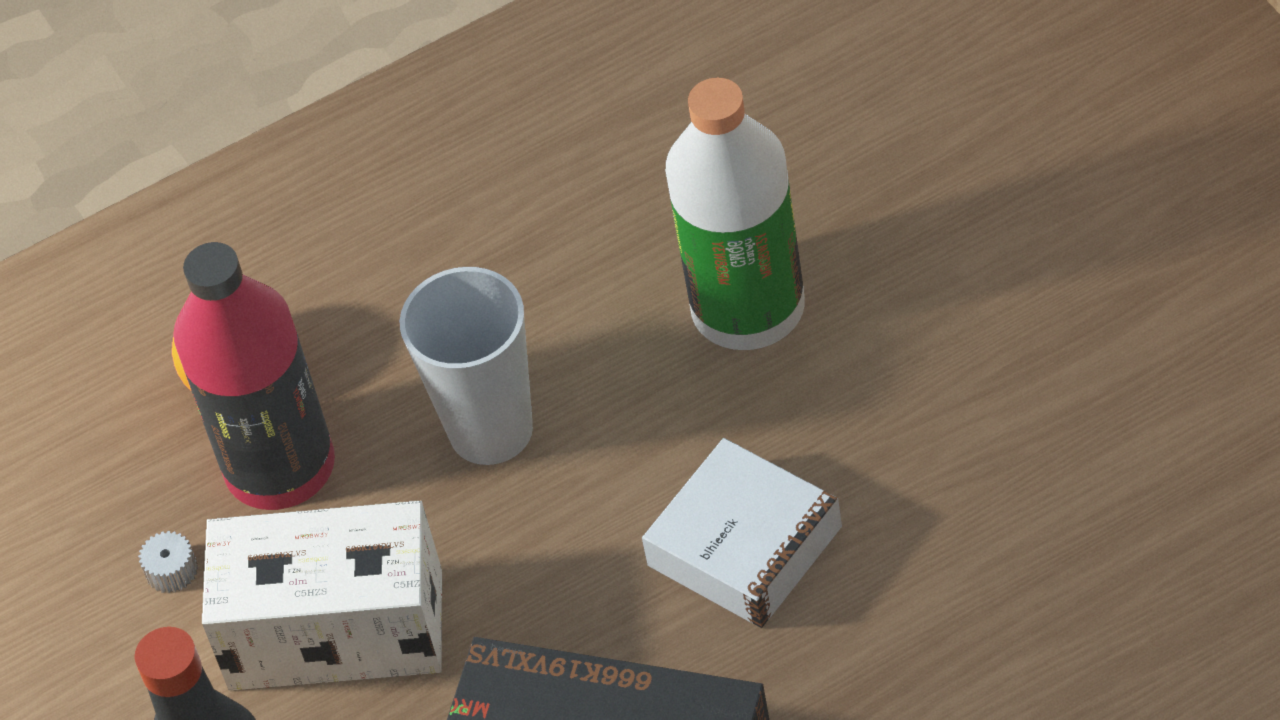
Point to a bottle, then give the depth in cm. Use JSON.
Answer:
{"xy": [734, 222], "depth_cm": 212.9}

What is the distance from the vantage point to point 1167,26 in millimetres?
2332

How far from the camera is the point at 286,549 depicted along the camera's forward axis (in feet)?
6.87

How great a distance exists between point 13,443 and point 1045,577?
612 mm

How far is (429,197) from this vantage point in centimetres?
232.1

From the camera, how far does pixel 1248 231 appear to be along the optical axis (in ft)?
7.33

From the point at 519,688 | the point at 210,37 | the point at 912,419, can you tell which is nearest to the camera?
the point at 519,688

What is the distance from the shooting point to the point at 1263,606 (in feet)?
6.84

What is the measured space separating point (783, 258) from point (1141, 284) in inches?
8.45

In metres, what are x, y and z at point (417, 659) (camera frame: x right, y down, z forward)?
(-0.123, 0.165, 2.109)

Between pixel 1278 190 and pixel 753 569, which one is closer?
pixel 753 569

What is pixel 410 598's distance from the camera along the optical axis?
2.07 metres

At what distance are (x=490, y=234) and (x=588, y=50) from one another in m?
0.15

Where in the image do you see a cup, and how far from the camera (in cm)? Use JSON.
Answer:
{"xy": [472, 360], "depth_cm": 220.0}

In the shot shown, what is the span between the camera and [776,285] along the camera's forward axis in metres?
2.19

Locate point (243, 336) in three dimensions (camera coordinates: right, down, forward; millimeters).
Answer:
(-216, -13, 2084)

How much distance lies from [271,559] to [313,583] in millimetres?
30

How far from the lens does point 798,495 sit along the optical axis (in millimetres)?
2126
